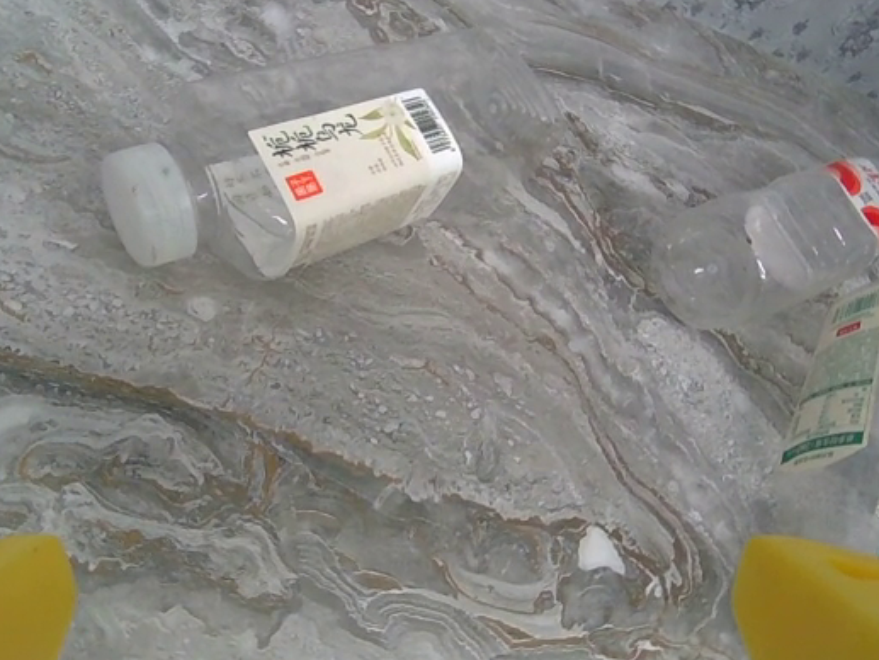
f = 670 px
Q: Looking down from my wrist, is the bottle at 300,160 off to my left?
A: Yes
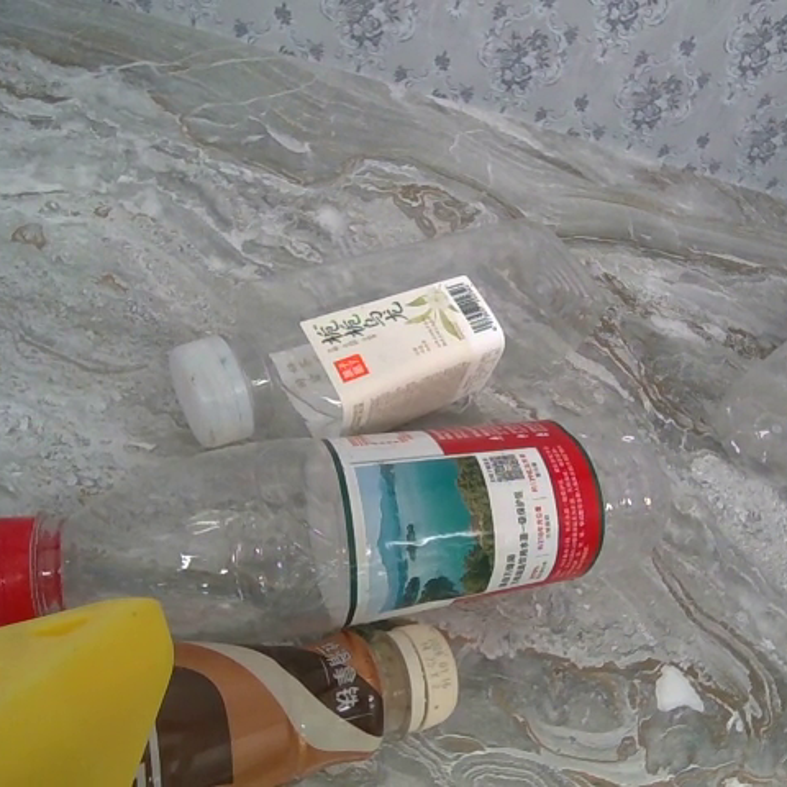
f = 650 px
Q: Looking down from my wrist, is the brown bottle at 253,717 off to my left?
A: Yes
